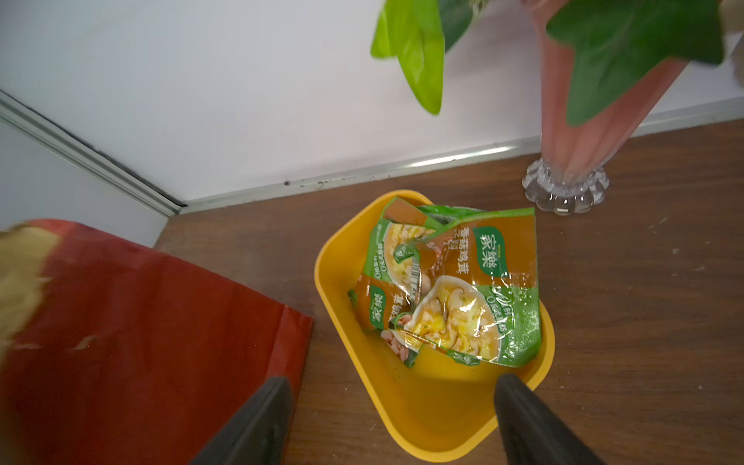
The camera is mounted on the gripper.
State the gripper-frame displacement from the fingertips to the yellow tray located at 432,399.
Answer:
54mm right / 173mm down / 105mm forward
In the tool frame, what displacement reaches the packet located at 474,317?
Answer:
85mm right / 80mm down / 117mm forward
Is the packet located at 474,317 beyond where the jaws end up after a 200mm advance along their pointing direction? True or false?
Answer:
false
